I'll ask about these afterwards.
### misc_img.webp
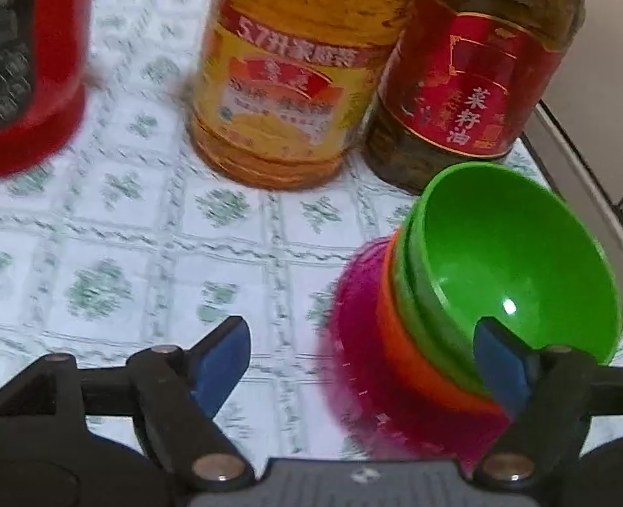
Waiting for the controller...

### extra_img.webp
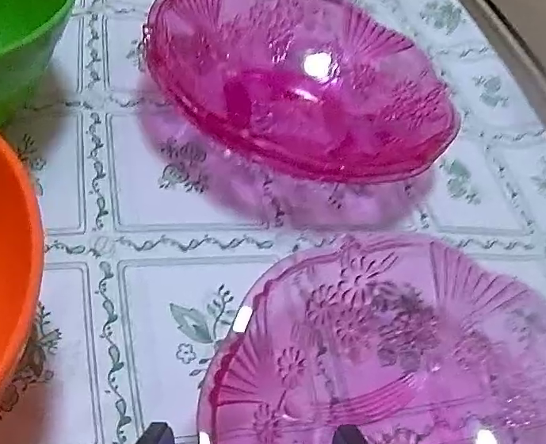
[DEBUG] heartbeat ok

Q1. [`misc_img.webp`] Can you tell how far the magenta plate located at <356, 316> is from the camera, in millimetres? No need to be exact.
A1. 313 millimeters.

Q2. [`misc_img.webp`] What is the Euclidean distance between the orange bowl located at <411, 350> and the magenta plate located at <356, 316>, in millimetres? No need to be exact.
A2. 59 millimeters.

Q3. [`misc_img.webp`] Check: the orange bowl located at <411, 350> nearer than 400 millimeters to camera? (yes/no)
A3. Yes.

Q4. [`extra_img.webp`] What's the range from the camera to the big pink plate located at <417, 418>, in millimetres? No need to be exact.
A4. 243 millimeters.

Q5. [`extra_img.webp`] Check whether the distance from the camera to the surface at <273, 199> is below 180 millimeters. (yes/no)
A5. No.

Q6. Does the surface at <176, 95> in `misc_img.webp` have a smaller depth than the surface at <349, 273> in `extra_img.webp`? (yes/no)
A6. No.

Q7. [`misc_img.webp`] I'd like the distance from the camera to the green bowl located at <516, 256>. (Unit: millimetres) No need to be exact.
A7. 321 millimeters.

